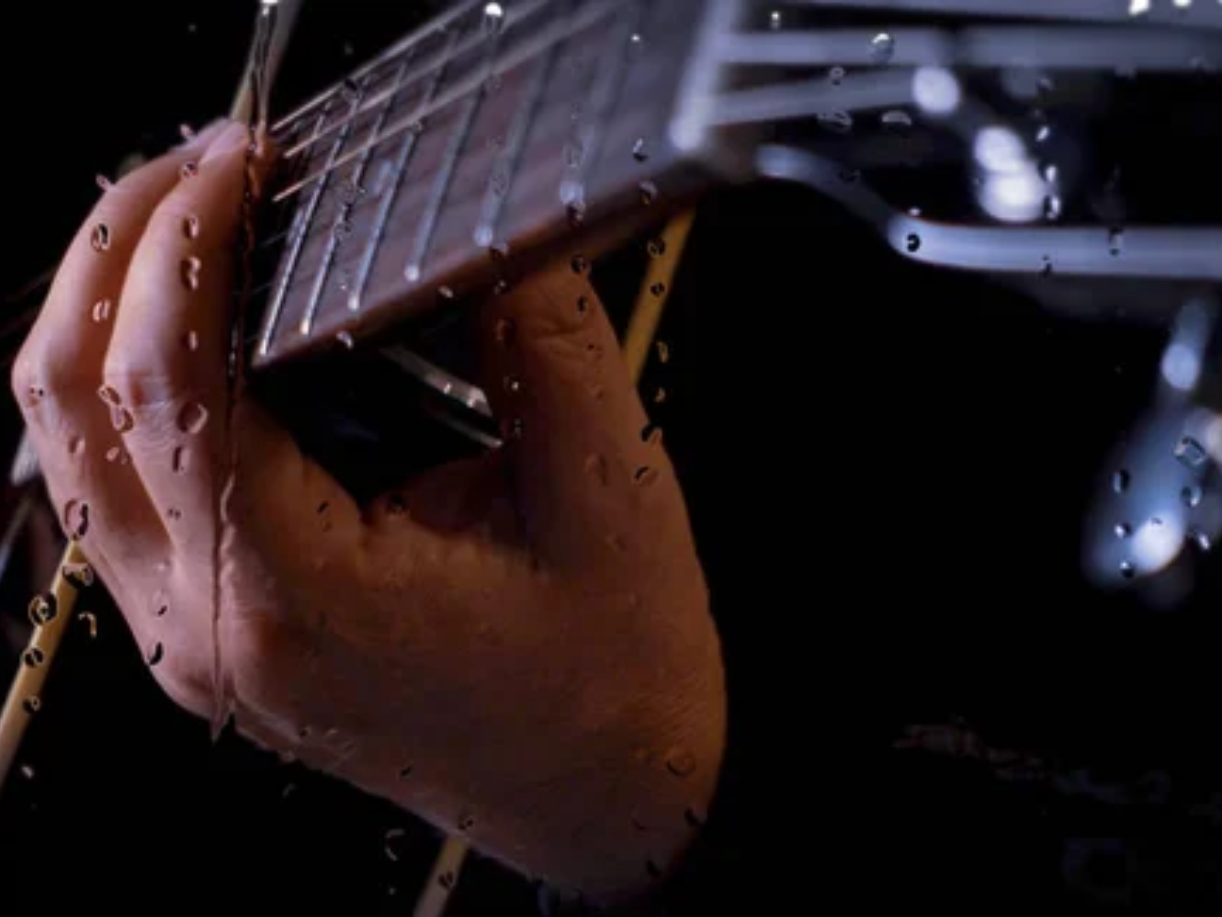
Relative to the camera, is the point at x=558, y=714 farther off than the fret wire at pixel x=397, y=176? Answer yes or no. yes
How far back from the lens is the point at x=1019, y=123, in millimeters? 149 millimeters
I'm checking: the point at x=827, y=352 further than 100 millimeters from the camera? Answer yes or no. yes
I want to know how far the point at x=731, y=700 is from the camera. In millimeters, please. 247 millimeters
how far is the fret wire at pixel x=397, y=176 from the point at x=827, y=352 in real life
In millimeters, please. 77 millimeters
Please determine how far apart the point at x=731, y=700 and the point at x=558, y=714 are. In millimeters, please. 34 millimeters
